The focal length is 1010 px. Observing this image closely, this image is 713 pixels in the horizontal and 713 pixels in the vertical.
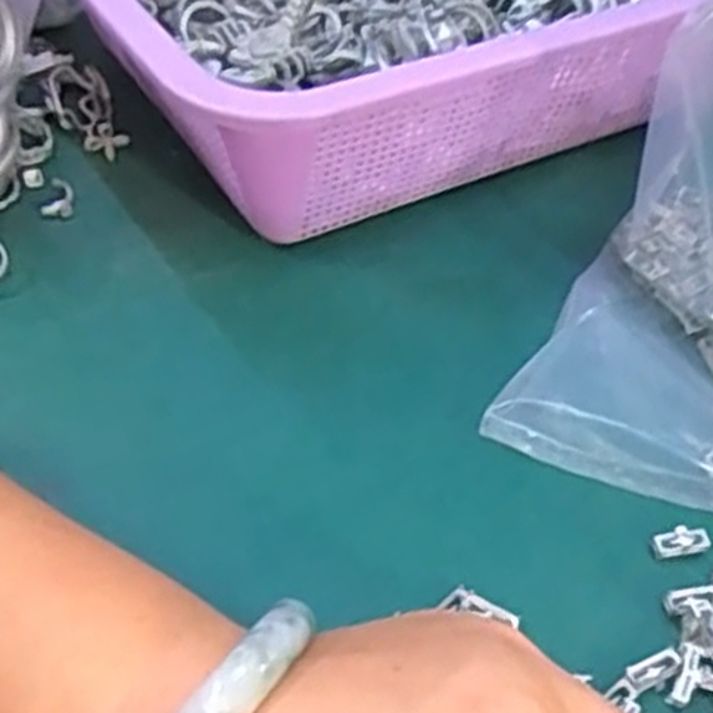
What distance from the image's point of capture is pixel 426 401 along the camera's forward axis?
1.066 feet

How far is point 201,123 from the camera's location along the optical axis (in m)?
0.310

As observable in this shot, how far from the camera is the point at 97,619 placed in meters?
0.208

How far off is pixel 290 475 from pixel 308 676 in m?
0.111

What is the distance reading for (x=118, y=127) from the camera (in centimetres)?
40.7

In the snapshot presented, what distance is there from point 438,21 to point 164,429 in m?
0.207

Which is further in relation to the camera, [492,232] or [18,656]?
[492,232]

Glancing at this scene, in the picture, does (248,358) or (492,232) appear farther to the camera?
(492,232)

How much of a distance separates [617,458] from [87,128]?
0.792 feet

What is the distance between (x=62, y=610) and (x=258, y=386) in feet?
0.420

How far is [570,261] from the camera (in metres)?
0.378

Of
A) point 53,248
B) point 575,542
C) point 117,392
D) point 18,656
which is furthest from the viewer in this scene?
point 53,248

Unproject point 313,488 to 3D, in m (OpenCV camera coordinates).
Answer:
(-0.013, 0.039, 0.302)

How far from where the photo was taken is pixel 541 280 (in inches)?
14.61

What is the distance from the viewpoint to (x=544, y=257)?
0.382 metres

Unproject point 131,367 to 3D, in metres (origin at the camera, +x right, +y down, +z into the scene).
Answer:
(-0.071, 0.004, 0.329)

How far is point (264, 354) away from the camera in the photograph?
335 mm

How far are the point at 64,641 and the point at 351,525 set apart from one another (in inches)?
4.17

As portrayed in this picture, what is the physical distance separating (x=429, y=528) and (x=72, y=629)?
0.117 meters

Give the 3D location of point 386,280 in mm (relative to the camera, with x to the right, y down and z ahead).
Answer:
(11, -27, 367)

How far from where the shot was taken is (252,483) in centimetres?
30.2

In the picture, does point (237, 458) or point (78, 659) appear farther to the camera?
point (237, 458)

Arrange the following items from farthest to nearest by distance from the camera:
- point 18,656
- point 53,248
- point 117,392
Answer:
point 53,248 → point 117,392 → point 18,656
